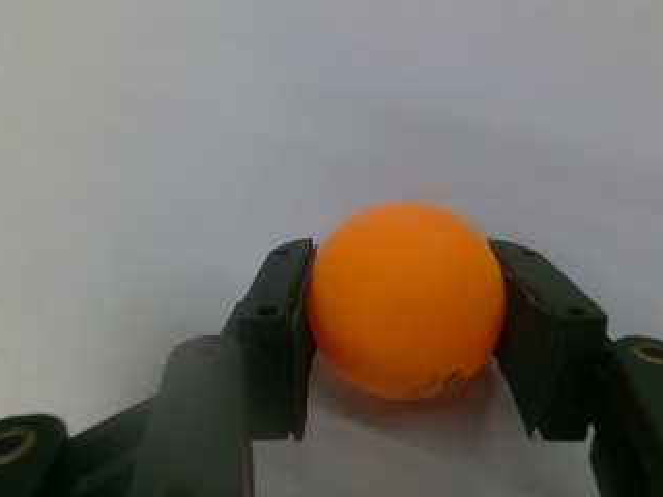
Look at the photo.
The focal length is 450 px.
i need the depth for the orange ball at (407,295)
2.8in, roughly.

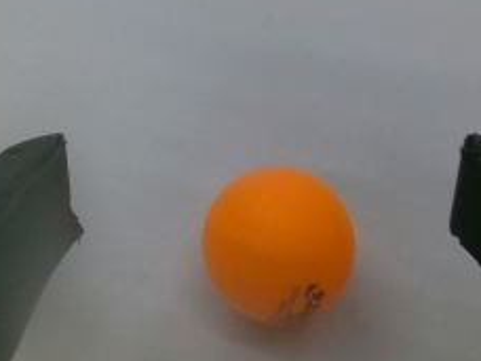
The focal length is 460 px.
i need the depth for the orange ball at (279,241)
4.2in, roughly.

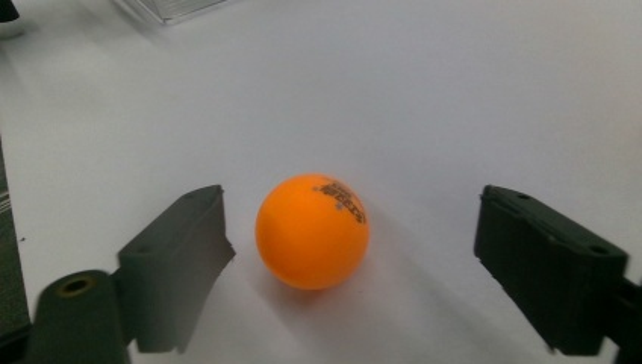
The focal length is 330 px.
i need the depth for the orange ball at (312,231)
4.1in, roughly.

